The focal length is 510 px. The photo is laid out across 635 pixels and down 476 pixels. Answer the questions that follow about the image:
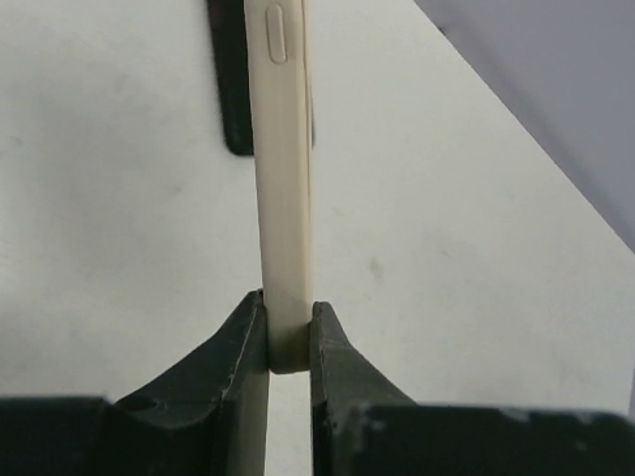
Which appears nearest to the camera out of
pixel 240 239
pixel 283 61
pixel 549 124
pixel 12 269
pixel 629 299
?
pixel 283 61

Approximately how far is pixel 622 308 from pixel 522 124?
14.57 inches

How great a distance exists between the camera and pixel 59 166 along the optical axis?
0.961ft

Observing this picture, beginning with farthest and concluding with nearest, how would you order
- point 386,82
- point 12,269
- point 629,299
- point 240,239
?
point 629,299 → point 386,82 → point 240,239 → point 12,269

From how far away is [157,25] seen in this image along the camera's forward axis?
335mm

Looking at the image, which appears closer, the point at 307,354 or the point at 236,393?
the point at 236,393

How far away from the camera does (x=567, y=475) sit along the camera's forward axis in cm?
3.1

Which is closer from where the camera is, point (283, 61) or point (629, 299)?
point (283, 61)

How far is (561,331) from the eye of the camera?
677 millimetres

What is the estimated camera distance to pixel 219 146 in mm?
361

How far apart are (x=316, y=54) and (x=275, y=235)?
336mm

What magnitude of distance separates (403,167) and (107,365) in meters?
0.311

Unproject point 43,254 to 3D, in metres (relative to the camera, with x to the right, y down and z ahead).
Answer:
(-0.155, 0.010, 0.285)

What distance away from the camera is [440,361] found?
509 millimetres

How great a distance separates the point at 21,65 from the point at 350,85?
255mm

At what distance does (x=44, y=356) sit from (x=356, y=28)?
1.170 feet

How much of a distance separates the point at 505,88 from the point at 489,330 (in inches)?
11.19

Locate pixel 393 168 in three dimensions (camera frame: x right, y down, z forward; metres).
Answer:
(0.070, -0.064, 0.476)

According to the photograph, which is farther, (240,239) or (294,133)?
(240,239)

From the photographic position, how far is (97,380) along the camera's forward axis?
0.986 ft

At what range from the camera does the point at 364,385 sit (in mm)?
84

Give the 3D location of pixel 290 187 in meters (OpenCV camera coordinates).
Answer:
(-0.006, -0.012, 0.119)

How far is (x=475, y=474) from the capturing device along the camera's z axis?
3.1 cm
